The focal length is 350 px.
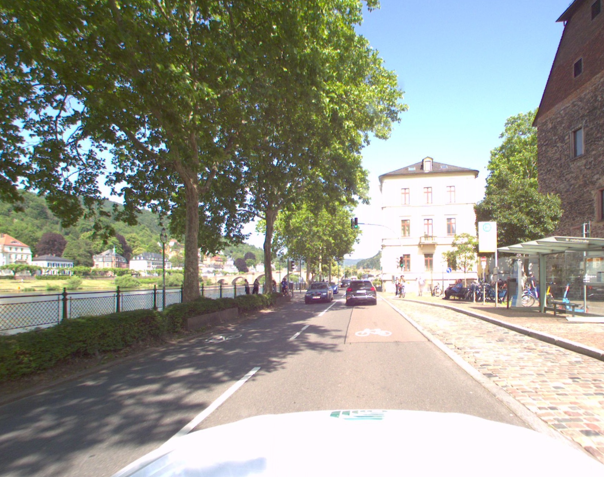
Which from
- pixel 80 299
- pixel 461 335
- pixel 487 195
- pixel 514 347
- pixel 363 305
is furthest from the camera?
pixel 363 305

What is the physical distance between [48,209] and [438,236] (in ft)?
118

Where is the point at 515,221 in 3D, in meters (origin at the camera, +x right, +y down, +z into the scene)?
(9.73, -0.79, 14.93)

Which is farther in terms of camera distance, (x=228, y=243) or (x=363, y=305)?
(x=228, y=243)

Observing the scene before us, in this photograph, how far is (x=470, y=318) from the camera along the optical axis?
37.4 feet

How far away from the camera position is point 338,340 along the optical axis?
8.59 meters

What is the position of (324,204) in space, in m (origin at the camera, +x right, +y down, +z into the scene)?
(2.28, -2.92, 32.36)

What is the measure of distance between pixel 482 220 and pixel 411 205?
25.2m

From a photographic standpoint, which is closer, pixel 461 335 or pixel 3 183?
pixel 461 335

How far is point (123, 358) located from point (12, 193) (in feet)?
30.6

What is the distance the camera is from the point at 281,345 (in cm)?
830

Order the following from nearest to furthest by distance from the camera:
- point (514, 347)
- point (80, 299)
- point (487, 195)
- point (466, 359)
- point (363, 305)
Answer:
point (466, 359) → point (514, 347) → point (80, 299) → point (487, 195) → point (363, 305)

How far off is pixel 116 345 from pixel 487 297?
18463mm

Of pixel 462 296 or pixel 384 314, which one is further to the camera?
pixel 462 296

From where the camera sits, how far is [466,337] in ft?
25.4

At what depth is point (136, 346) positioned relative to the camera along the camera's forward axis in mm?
9368

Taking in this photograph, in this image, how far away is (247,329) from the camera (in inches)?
485

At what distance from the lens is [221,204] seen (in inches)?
973

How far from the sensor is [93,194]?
55.9 ft

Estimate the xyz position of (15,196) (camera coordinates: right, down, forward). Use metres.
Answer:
(-9.66, -1.30, 14.06)

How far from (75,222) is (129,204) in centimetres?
211

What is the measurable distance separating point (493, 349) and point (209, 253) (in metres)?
23.4

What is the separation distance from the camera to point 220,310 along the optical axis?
14.4m
